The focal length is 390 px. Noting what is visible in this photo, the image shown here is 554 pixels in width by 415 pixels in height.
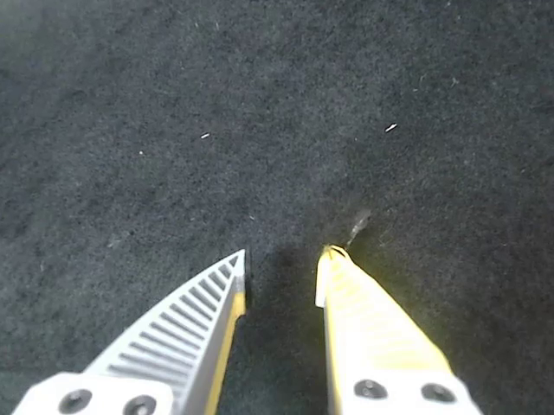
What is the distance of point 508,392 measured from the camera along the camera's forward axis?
0.130m

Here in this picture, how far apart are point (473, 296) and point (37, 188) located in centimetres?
15.9

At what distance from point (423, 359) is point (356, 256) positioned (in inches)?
2.25

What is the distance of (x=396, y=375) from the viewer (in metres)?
0.074

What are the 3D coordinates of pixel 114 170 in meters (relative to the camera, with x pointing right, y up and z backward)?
(-0.056, 0.012, -0.145)

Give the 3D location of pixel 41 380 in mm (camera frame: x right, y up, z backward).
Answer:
(-76, -61, -134)

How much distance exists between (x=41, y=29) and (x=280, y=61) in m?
0.095

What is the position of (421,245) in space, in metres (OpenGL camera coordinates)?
(0.054, -0.015, -0.137)

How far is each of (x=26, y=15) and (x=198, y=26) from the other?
2.72 inches

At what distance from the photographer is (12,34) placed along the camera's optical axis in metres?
0.155

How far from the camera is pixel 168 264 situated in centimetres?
13.9

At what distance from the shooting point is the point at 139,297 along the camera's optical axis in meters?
0.137

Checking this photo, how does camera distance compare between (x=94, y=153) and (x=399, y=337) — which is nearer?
(x=399, y=337)

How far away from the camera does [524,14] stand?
149 millimetres

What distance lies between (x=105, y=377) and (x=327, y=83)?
0.119 m

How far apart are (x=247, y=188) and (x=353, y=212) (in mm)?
39

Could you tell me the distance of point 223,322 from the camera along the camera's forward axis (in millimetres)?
101

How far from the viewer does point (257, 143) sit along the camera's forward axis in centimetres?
14.5

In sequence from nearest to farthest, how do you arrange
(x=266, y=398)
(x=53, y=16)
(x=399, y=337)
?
1. (x=399, y=337)
2. (x=266, y=398)
3. (x=53, y=16)

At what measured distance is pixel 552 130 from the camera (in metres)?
0.142

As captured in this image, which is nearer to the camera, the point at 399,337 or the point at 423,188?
the point at 399,337

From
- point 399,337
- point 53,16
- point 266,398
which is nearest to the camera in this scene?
point 399,337

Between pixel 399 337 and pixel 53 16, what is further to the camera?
pixel 53 16
